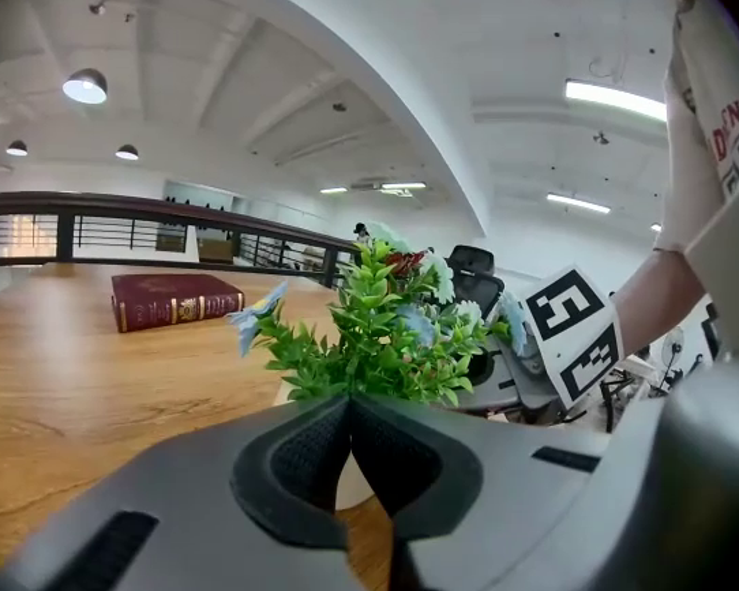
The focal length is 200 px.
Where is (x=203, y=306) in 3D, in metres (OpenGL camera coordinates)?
(-0.266, -0.019, -0.272)

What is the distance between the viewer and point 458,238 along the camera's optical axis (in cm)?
461.4

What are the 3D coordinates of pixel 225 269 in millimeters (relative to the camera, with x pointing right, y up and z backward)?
(-543, 98, -669)

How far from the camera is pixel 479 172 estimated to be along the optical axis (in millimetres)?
2933

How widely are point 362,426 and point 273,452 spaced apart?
4.8 cm

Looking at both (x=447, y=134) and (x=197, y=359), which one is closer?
(x=197, y=359)

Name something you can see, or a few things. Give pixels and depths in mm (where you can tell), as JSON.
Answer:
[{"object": "dark red book", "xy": [177, 302], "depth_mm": 232}, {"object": "dark railing", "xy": [123, 205]}]

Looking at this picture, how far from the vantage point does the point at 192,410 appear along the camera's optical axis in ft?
0.426

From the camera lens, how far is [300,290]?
2.218 feet

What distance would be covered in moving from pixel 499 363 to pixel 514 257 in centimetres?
505.4

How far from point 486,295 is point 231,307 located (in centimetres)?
135.0

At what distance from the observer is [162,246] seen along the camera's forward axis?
3.400 m

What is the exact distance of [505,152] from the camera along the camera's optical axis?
9.045ft

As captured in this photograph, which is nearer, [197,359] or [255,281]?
[197,359]

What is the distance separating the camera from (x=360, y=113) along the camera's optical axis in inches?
102.53

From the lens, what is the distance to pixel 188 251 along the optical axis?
12.003 ft

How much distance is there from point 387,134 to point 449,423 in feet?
13.286
